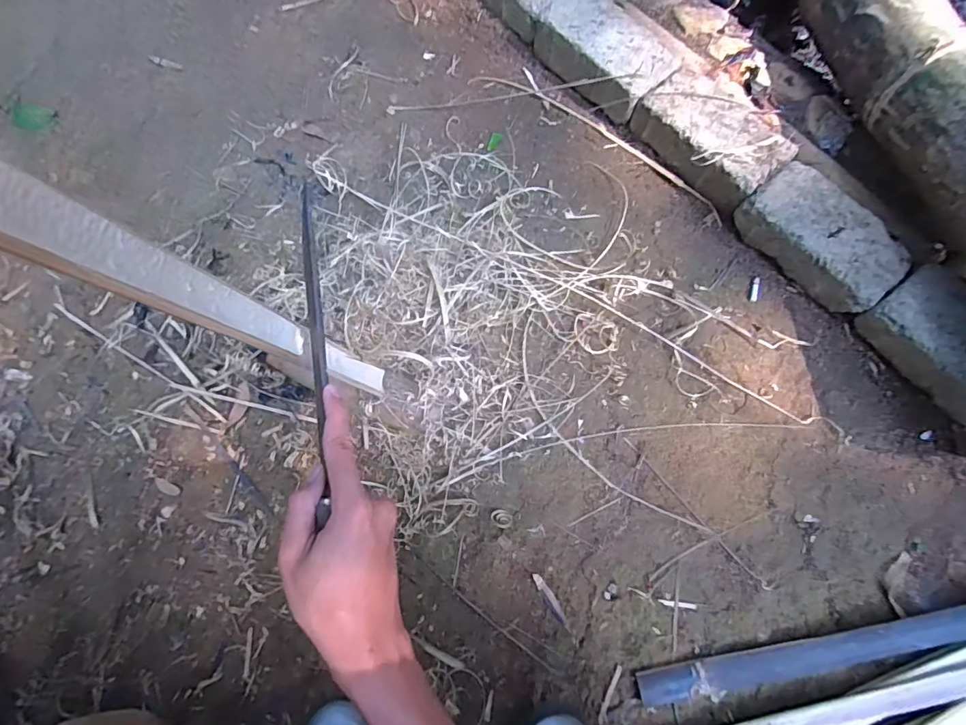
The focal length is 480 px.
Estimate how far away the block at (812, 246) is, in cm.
65.6
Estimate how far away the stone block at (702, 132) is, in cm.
71.1
